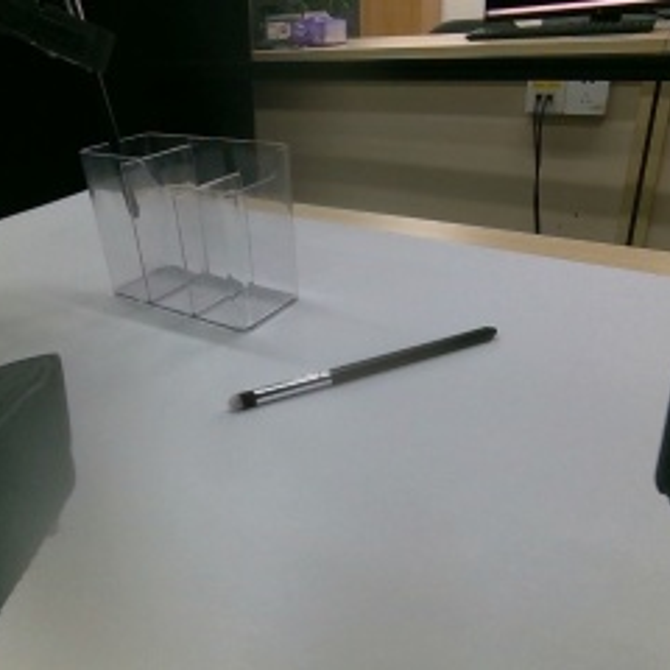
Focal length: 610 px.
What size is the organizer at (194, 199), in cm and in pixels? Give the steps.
Real span: about 11.7 cm
Edges: (188, 138), (188, 314)
Span in the image = 314 - 138 = 176 px
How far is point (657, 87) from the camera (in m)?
1.267
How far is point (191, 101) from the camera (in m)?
1.274
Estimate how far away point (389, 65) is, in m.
1.202
